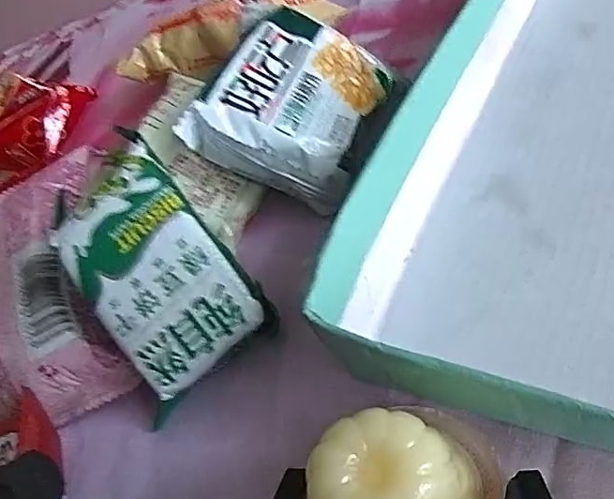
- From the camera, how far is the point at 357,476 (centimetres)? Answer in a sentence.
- The point at 357,476 has a depth from the camera of 9.7 centimetres.
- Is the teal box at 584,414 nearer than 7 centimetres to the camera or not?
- No.
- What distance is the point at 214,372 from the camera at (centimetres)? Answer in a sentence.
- The point at 214,372 lies at roughly 17.4 centimetres from the camera.
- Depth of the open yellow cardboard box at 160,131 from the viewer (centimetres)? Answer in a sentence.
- The camera can't see the open yellow cardboard box from here.
